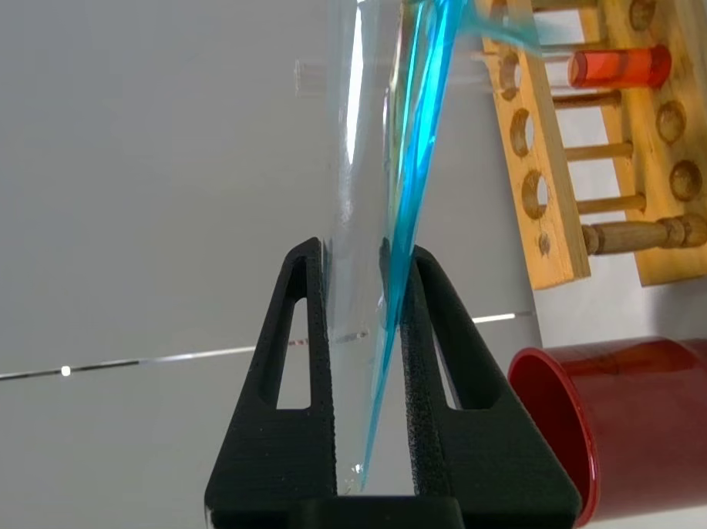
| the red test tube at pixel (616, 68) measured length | 1.8 inches |
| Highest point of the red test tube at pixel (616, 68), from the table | 2.2 inches |
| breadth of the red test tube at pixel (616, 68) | 0.7 inches |
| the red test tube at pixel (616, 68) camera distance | 9.0 inches |
